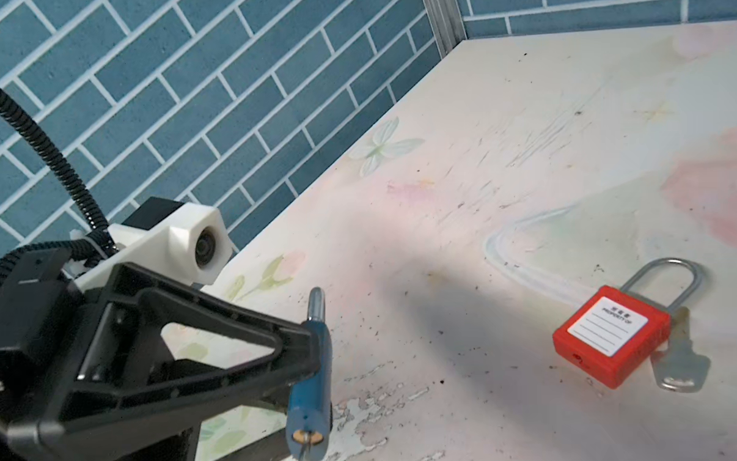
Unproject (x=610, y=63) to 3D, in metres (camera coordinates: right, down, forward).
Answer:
(0.235, -0.149, 0.475)

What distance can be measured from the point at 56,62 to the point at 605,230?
0.561 meters

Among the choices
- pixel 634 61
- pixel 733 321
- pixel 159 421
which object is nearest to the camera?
pixel 159 421

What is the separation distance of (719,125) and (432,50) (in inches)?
18.21

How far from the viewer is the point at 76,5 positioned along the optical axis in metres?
0.453

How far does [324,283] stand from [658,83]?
34.2 cm

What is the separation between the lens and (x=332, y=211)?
1.709ft

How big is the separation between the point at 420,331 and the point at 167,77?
16.93 inches

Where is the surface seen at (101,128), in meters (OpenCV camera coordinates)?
(-0.325, -0.115, 0.489)

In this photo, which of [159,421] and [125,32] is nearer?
[159,421]

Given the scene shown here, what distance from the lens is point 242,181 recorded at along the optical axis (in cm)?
60.9

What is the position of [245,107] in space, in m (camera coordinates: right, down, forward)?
(-0.172, -0.155, 0.587)

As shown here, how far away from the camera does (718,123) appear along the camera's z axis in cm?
35.9

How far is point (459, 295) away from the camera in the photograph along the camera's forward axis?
344 mm

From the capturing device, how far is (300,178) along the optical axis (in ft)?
2.172

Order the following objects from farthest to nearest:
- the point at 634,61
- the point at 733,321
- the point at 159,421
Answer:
the point at 634,61 > the point at 733,321 > the point at 159,421

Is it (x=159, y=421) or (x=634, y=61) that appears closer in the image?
(x=159, y=421)

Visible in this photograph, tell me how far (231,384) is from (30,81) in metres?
0.502

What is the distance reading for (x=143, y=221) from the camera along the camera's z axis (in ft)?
0.659

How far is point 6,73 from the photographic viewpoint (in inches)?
16.86

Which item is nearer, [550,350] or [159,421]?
[159,421]

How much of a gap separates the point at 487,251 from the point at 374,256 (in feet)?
0.364

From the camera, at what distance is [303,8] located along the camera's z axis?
601 millimetres
